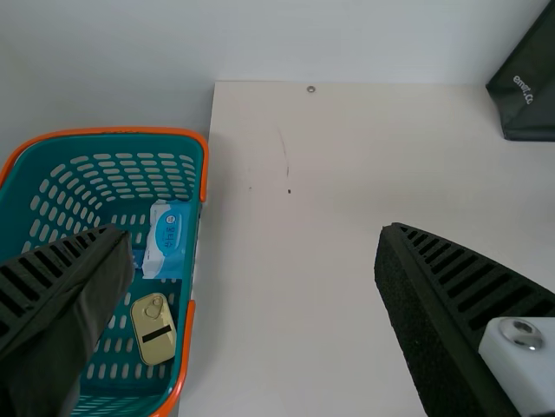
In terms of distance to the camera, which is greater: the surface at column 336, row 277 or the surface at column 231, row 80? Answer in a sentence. The surface at column 231, row 80 is further away.
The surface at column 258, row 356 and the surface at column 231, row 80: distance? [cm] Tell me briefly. About 45.2 centimeters apart.
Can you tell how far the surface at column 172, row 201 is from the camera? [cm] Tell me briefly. Maybe 61.2 centimeters.
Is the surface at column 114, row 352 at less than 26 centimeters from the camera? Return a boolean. False
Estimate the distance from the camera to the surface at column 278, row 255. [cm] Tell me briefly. Around 45.9 centimeters.
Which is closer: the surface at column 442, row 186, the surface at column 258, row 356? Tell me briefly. Going with the surface at column 258, row 356.
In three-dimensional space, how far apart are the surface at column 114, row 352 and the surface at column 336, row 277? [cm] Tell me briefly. Around 36.3 centimeters.
